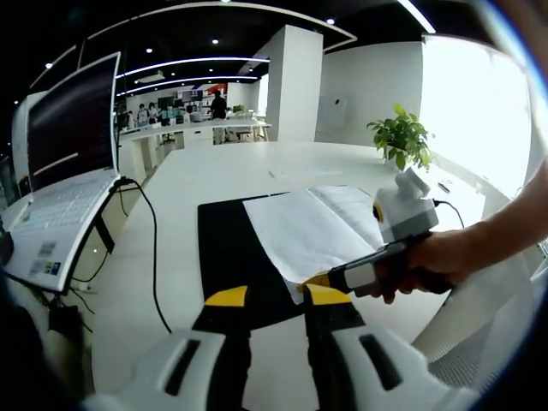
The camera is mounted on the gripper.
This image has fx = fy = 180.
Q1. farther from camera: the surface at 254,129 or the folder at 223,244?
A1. surface at 254,129

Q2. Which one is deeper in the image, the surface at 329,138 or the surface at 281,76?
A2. surface at 329,138

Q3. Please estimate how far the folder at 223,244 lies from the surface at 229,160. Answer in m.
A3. 0.52

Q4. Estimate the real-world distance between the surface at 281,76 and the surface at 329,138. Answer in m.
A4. 1.63

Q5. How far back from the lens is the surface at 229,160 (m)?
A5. 0.75

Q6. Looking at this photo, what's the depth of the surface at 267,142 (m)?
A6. 1.12

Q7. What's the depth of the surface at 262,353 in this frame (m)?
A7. 0.15

